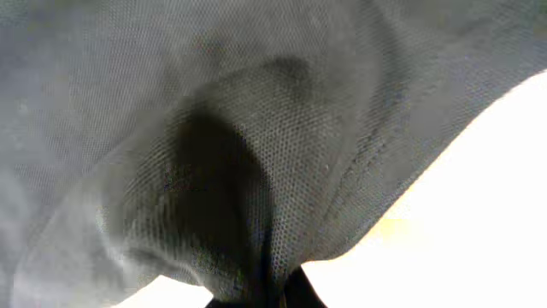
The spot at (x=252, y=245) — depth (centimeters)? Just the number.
7.4
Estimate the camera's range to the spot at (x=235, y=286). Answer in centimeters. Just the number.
6.3
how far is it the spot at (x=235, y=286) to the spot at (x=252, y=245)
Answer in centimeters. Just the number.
1.3
